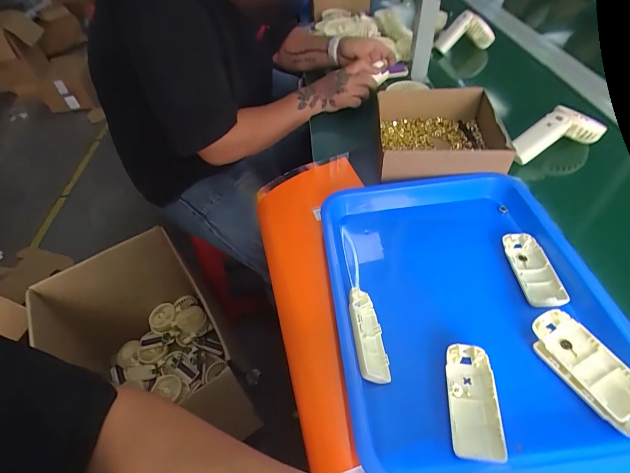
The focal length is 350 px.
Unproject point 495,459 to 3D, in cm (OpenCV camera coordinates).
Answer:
(16.2, 20.0, 31.0)

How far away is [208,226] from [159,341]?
22.15 inches

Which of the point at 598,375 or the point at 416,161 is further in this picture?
the point at 416,161

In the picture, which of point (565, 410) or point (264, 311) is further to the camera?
point (264, 311)

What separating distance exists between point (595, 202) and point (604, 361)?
43.04 inches

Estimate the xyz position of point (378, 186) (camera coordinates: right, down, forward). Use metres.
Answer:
(0.098, -0.077, 0.535)

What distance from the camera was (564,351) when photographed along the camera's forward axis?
364 millimetres

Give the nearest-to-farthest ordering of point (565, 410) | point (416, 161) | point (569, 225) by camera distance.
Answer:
point (565, 410) → point (416, 161) → point (569, 225)

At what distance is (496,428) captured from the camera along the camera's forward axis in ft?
1.076

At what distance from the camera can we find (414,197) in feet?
1.766

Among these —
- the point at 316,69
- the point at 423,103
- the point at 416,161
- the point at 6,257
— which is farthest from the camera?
the point at 6,257

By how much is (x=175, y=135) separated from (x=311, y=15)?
540mm

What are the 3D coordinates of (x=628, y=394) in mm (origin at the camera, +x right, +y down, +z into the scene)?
(302, 152, 333)

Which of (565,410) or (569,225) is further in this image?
(569,225)

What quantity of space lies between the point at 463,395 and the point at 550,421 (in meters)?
0.086

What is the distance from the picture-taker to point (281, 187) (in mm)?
619

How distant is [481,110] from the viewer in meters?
0.640

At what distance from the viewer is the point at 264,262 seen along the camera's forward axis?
29.50 inches

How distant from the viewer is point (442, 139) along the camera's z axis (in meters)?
0.646

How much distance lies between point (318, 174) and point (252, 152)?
170 millimetres

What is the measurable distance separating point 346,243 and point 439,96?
0.342 m

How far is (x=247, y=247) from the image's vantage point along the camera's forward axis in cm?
77.2

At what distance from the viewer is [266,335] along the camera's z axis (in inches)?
40.89
